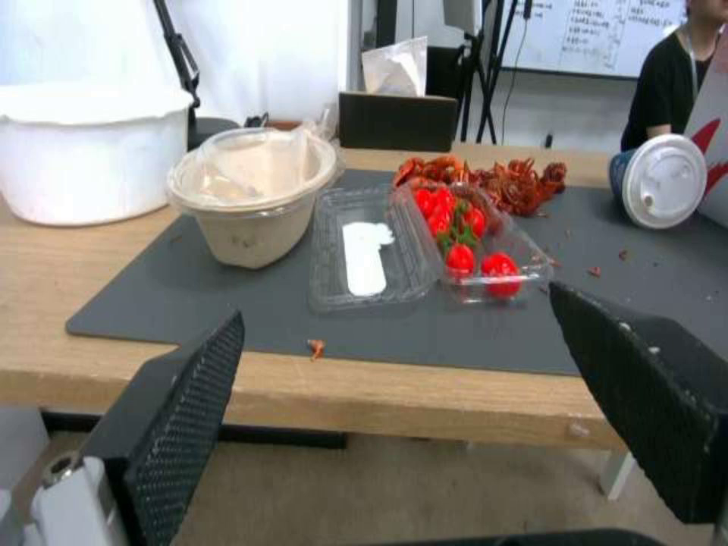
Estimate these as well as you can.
Query: which of the surface at (409, 483) and the surface at (581, 84) does the camera see from farther away
Result: The surface at (581, 84)
Query: What depth would a depth sensor at the camera report for the surface at (428, 472)? In m, please.
Result: 1.131 metres
Query: Along the camera's optical axis, how much farther is the surface at (698, 197) than the surface at (305, 408)? In m, please.
Result: 0.216 metres
Query: Need to know the nearer one: the surface at (286, 510) or the surface at (576, 312).
Result: The surface at (576, 312)
Query: Please compute the straight-line distance between the surface at (409, 483) and the surface at (698, 197). In m, please.
Result: 0.888 metres
Query: What's the 3D distance the surface at (581, 84) to the surface at (428, 472)? In m, please.
Result: 2.428 metres
Query: Give me the direct distance from the surface at (286, 510) to the surface at (305, 408). In m, please.
Result: 0.908 metres
